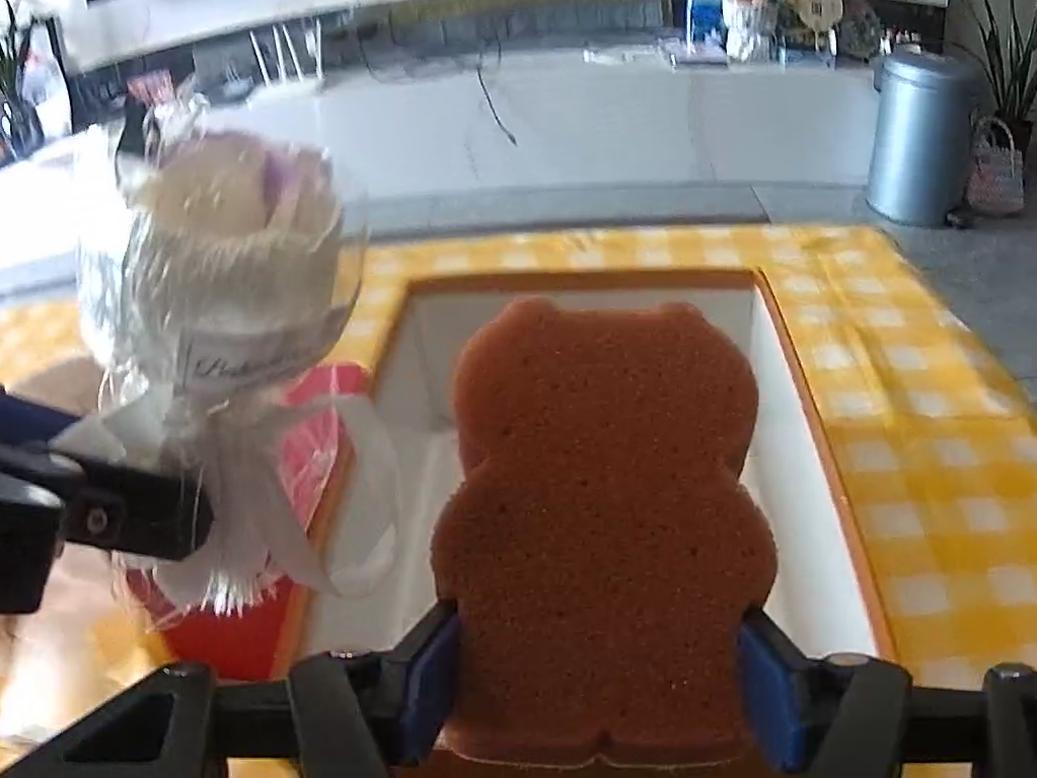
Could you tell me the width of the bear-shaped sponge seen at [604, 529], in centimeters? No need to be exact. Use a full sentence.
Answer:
For the bear-shaped sponge seen at [604, 529], the width is 6 cm.
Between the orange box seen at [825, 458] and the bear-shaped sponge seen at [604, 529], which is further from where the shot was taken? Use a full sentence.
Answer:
Of the bear-shaped sponge seen at [604, 529] and the orange box seen at [825, 458], the one with the larger depth is the orange box.
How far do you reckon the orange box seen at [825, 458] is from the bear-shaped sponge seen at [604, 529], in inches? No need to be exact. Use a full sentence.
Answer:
The vector from the orange box seen at [825, 458] to the bear-shaped sponge seen at [604, 529] has a length of 8 in.
